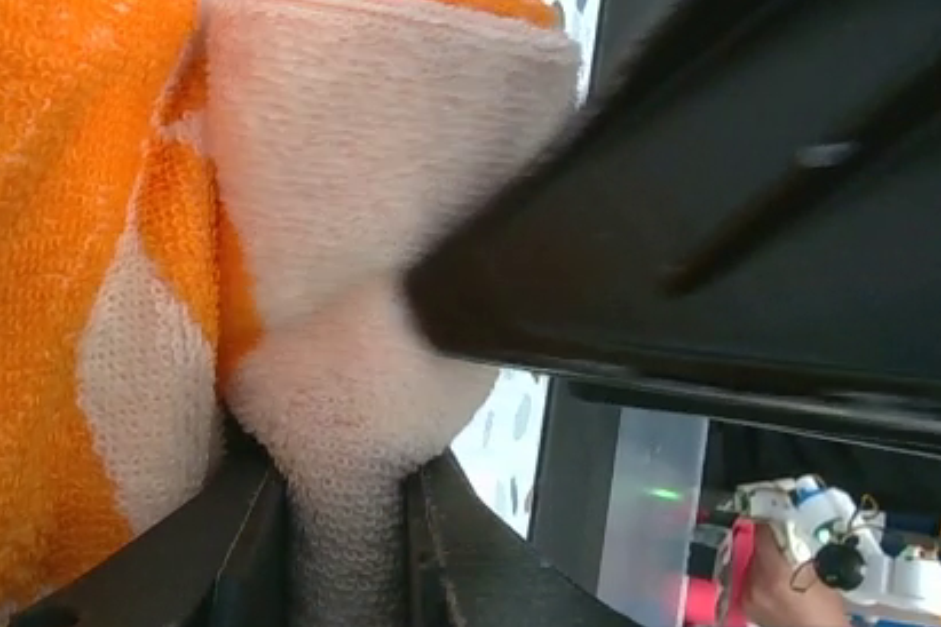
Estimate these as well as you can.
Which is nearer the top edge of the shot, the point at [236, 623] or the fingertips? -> The fingertips.
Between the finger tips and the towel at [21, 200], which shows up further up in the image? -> The towel at [21, 200].
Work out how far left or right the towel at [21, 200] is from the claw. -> 0.030 metres left.
